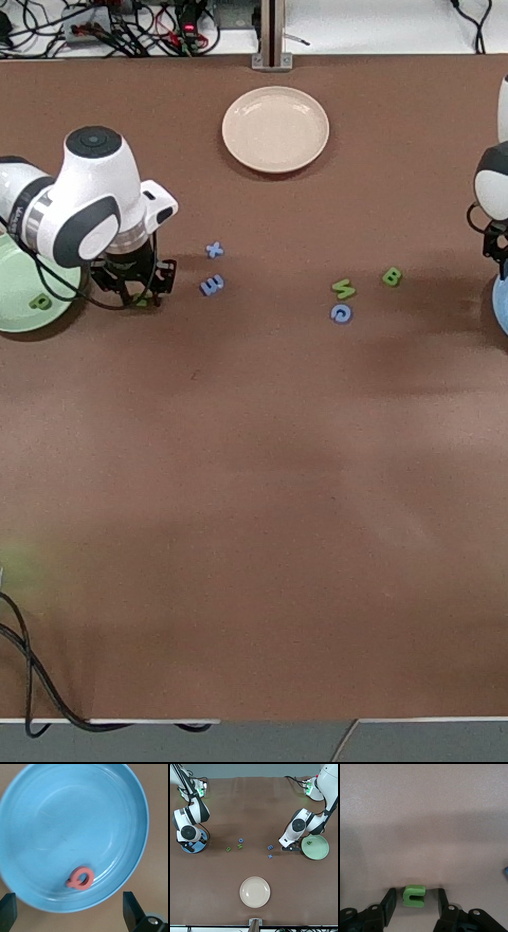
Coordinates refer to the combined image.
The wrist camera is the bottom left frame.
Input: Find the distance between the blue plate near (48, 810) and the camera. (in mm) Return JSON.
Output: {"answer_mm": 209}
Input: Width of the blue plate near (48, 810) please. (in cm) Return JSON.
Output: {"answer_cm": 19.2}
